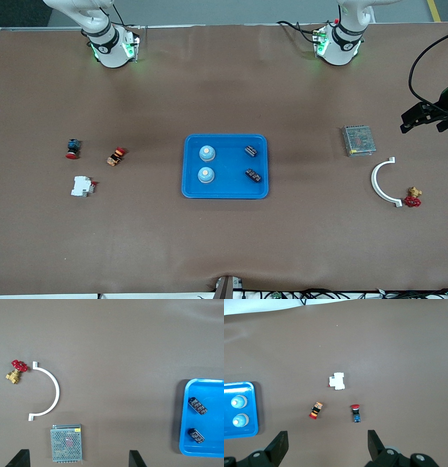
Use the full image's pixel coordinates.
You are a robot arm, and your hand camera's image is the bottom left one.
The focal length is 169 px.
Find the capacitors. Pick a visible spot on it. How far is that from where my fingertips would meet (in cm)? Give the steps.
Where the fingertips would meet: pixel (79, 459), depth ≈ 16.4 cm
Capacitors: pixel (198, 406), depth ≈ 55.5 cm
Forward = object depth − fingertip depth = 55.5 − 16.4 = 39.1 cm
Right of the fingertips ≈ 37.0 cm
Down from the fingertips ≈ -2.7 cm
Total distance = √(forward² + right² + down²) = √(39.1² + 37.0² + (-2.7)²) = 53.9 cm
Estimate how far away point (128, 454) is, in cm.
59.7
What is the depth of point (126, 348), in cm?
56.7
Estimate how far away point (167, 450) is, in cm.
59.8
